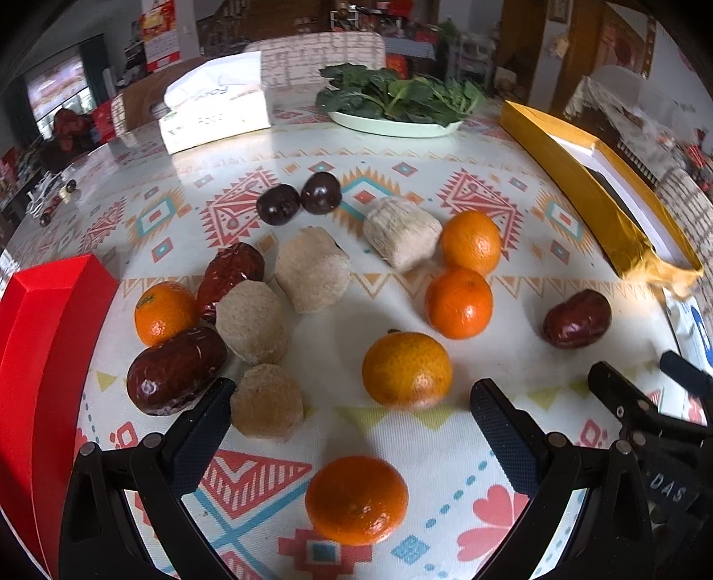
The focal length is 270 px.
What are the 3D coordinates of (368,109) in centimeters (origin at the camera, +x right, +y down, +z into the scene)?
(1.4, -20.4, 24.1)

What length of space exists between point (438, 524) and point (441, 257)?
0.141 m

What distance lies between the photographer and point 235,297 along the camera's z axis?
103 mm

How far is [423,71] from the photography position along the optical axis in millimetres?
2376

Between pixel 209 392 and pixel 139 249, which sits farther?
pixel 139 249

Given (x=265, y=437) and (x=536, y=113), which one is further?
(x=536, y=113)

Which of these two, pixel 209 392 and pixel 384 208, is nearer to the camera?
pixel 209 392

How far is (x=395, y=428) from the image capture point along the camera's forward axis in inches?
4.16

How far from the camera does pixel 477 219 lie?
0.127 meters

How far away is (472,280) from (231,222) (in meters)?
0.160

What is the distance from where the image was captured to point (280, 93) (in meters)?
0.387

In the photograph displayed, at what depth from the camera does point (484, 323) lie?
112mm

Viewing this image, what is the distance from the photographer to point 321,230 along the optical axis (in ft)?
0.419

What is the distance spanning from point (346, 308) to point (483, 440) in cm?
9.2

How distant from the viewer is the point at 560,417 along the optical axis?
10.2 cm

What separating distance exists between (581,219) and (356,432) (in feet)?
0.901

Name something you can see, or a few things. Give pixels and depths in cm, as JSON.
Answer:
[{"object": "patterned tablecloth", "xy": [445, 469], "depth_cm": 9.5}]

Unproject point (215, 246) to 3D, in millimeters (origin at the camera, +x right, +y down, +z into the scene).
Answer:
(-93, -36, 163)
